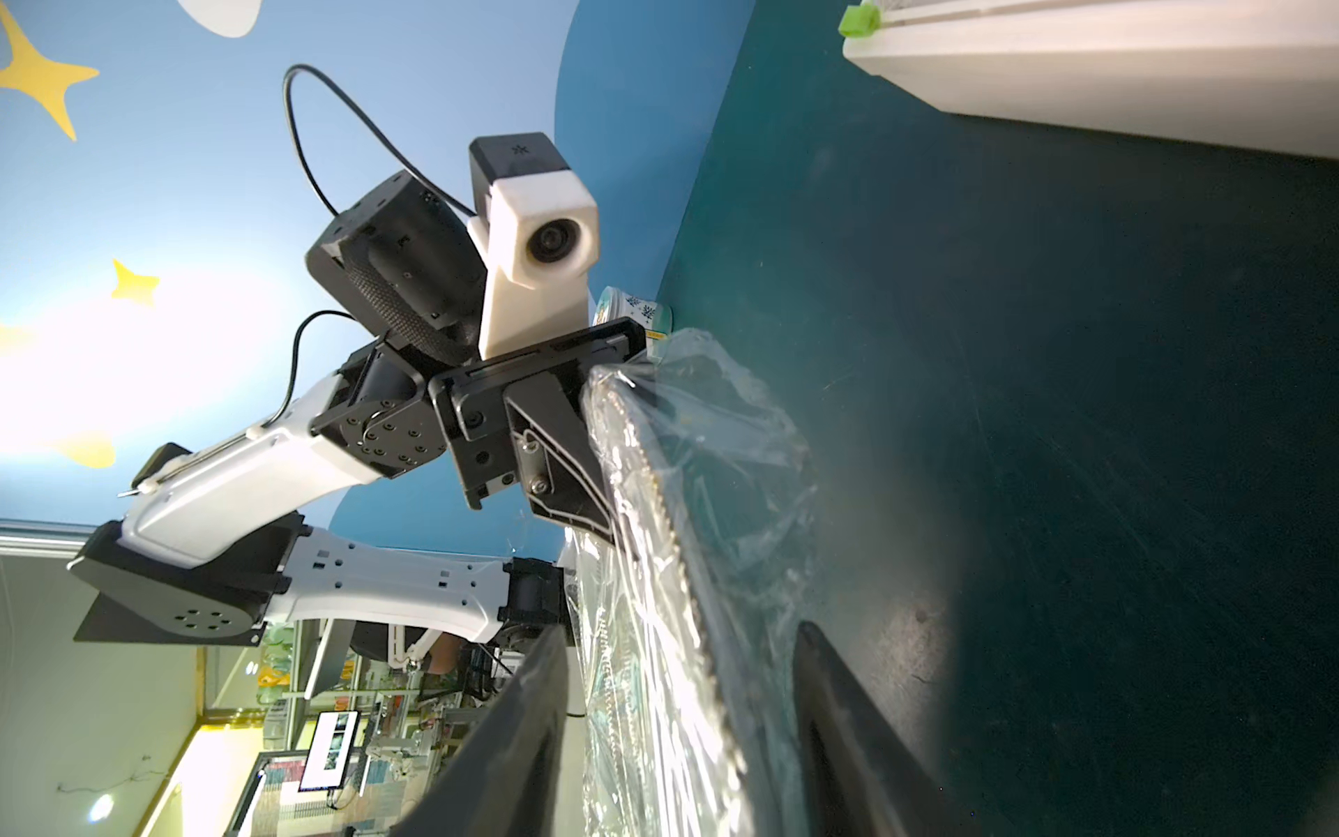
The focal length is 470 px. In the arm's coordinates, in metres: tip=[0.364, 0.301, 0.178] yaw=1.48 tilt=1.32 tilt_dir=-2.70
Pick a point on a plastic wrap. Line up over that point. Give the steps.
Plastic wrap: pixel (685, 600)
Where the gripper would land: (1126, 689)
Gap right in the image: about 0.011 m, ignoring height (the point only appears left of the landing spot because of the viewpoint)
Gap up in the image: about 0.011 m
Image right, in the arm's axes = (cos(yaw), sin(yaw)) = (cos(1.48), sin(1.48)) = (0.091, 0.996)
Image up, in the arm's axes = (-sin(yaw), cos(yaw)) = (-0.996, 0.091)
Move = gap right * image right + gap up * image up = 0.011 * (0.091, 0.996) + 0.011 * (-0.996, 0.091) = (-0.010, 0.012) m
Goal = tip + move = (0.364, 0.301) + (-0.010, 0.012) = (0.354, 0.313) m
Distance to move = sqrt((-0.010)^2 + 0.012^2) = 0.016 m
Lined up before moving (within 0.02 m)? 0.016 < 0.02, so yes
